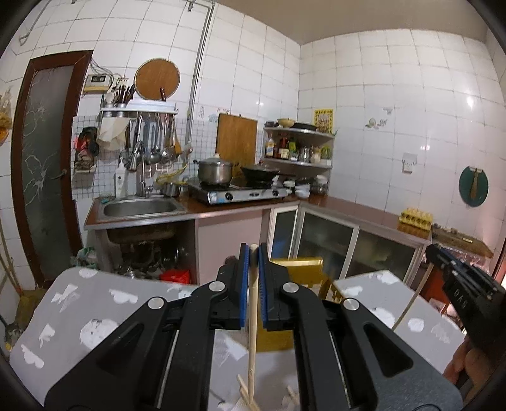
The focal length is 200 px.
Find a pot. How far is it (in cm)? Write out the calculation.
Pixel: (215, 170)
Edge pixels: (198, 169), (232, 168)
Size in pixels = √((232 - 198)² + (169 - 168)²) = 34 px
Physical size ≈ 23.4 cm
Depth = focal length · physical size / size in pixels = 200 · 23.4 / 34 = 137.6 cm
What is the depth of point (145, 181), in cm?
126.4
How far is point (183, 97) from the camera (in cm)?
134.9
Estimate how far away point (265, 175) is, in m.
1.522
